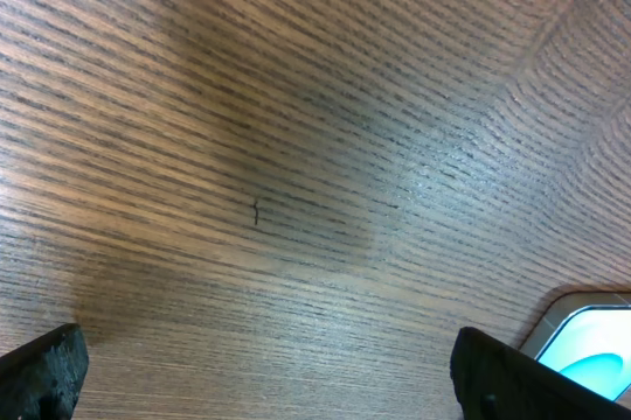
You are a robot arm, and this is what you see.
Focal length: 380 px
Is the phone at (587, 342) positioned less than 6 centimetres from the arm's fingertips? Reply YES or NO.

NO

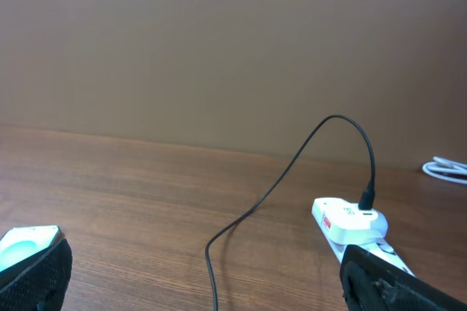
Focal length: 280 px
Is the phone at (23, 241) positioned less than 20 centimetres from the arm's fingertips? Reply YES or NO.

NO

